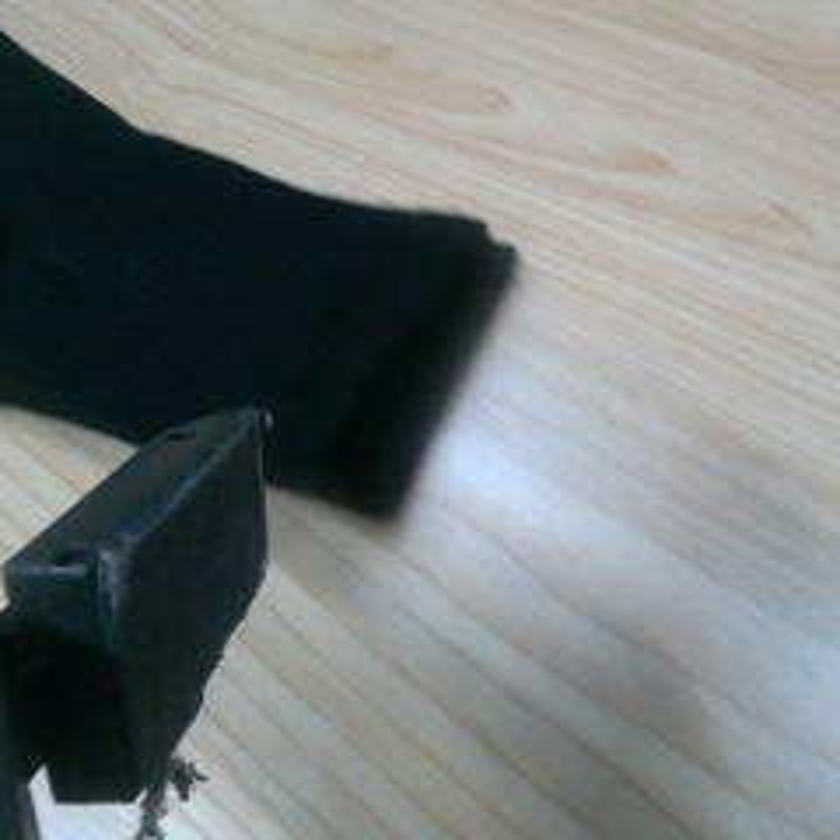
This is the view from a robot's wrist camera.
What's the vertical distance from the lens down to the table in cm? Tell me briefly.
The camera is at 14 cm.
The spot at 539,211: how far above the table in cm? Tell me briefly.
It's 0 cm up.
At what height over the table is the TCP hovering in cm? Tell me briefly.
I'd estimate 4 cm.
